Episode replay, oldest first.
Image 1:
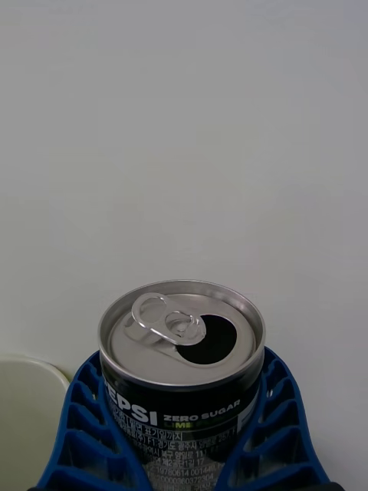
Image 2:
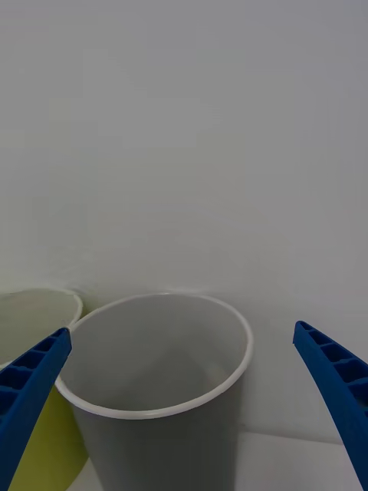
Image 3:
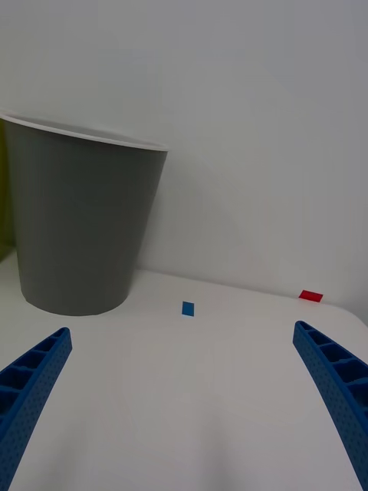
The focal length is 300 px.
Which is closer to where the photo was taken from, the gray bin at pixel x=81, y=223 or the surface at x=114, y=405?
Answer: surface at x=114, y=405
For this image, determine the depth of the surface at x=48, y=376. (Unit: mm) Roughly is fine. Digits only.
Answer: 114
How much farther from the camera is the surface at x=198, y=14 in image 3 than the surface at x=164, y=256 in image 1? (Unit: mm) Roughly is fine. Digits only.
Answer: 194
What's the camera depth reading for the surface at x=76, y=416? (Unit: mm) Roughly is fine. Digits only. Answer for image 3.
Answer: 267
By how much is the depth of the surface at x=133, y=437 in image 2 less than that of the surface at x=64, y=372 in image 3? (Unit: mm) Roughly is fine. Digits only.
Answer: 67
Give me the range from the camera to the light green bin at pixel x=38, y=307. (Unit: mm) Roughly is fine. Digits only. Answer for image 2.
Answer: 457
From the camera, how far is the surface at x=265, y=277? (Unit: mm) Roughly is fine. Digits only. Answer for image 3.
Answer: 575
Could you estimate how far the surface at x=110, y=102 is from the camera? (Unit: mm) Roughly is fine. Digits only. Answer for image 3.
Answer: 455
